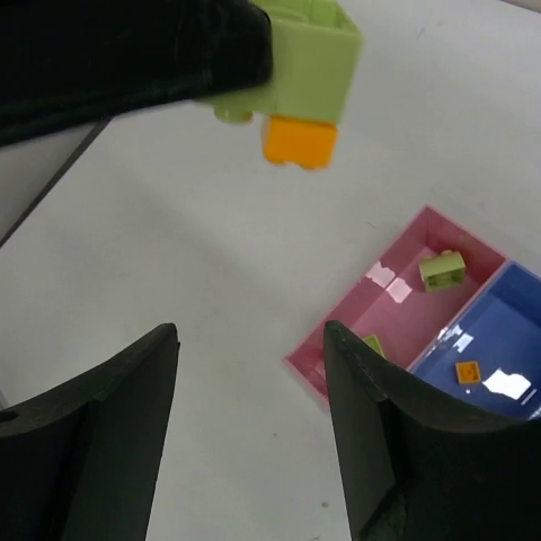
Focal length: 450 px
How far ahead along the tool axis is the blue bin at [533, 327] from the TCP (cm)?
11.0
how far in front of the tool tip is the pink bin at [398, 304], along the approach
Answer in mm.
151
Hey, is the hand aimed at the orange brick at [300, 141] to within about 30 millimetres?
No.
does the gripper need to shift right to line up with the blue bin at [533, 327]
Yes.
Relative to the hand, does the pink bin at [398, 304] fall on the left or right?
right
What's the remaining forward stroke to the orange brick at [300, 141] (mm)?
10
